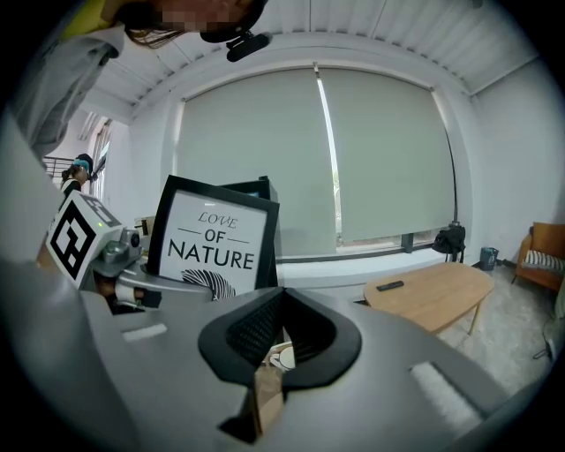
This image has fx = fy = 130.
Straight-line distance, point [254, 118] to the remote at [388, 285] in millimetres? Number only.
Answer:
1701
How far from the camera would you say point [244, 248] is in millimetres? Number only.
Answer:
171
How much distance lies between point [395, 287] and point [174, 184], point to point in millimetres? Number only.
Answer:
985
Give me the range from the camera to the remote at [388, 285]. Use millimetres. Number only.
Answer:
613
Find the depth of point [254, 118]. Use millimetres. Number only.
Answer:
1083
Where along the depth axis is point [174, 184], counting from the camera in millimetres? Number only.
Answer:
138
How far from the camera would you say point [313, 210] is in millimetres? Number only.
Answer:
1122
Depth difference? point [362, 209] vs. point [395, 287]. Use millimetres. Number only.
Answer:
484
